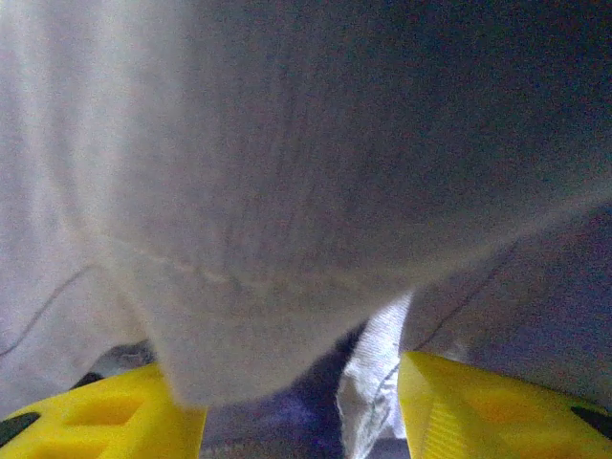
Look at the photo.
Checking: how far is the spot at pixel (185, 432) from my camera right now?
Somewhere near 3.0 in.
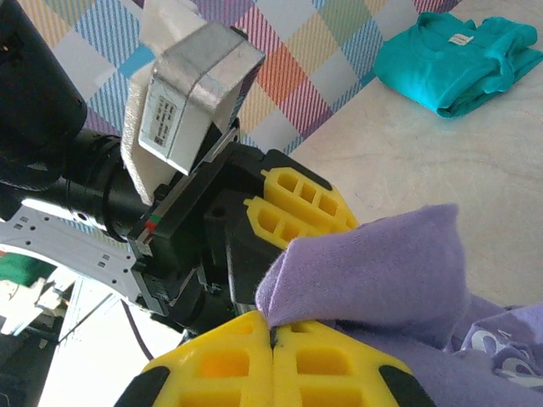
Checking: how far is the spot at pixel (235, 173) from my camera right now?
Somewhere near 6.7 in.
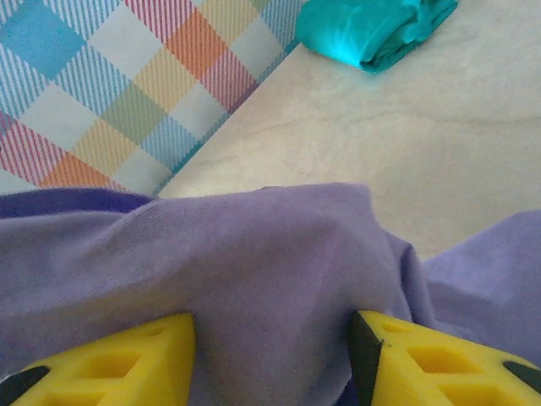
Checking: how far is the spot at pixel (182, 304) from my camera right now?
Somewhere near 3.4 in.
